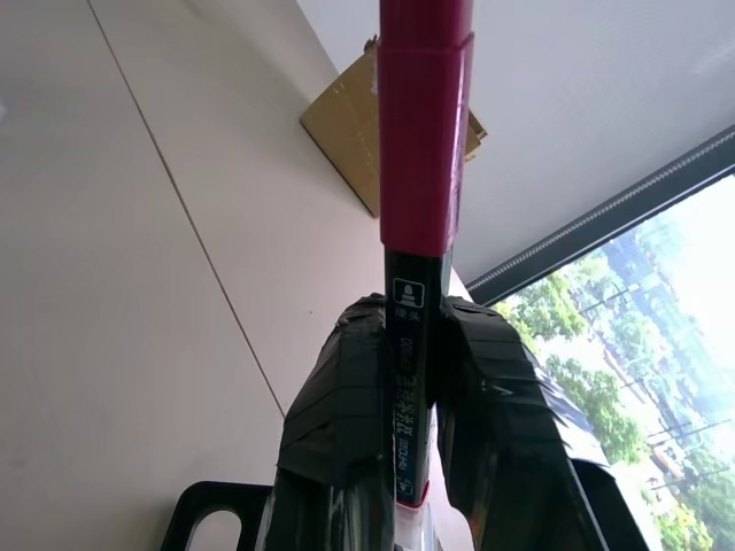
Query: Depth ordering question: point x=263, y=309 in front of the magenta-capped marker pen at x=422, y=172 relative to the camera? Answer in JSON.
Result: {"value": false}
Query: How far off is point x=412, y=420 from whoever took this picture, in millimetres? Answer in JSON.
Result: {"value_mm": 89}
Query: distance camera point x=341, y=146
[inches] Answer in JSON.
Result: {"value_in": 18.2}
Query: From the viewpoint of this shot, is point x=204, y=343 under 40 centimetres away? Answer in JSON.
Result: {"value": true}
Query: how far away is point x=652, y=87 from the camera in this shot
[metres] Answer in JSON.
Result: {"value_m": 0.772}
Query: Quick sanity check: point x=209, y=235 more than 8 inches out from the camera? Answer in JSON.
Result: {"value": true}
